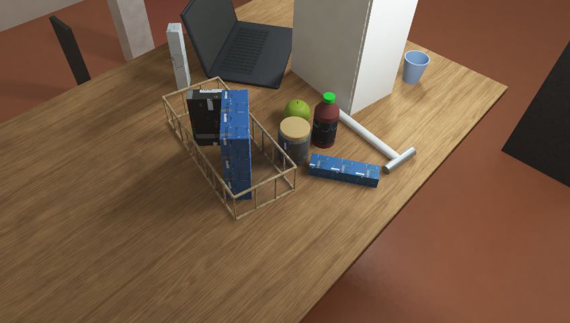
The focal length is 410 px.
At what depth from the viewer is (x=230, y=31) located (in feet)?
4.872

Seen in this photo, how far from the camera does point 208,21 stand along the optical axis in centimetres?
131.7

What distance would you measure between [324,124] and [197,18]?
52.9 cm

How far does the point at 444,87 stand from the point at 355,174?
0.524 meters

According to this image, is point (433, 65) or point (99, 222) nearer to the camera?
point (99, 222)

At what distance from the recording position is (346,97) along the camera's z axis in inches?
47.37

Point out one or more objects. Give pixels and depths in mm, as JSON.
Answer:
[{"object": "box", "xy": [236, 142], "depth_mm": 867}]

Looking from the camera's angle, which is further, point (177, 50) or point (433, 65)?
point (433, 65)

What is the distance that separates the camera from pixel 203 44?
1288 millimetres

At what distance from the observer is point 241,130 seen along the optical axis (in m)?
0.877

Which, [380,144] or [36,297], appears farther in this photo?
[380,144]

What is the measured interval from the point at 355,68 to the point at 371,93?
0.144 m

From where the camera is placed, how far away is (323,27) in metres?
1.145

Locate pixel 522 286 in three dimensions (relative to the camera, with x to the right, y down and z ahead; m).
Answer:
(1.084, 0.569, 1.892)

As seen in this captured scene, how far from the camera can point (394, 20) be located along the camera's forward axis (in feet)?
3.508

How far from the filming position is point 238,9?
1617 mm

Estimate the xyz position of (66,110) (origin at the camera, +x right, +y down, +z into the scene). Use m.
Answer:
(-0.640, -0.150, 1.214)

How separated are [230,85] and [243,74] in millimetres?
57
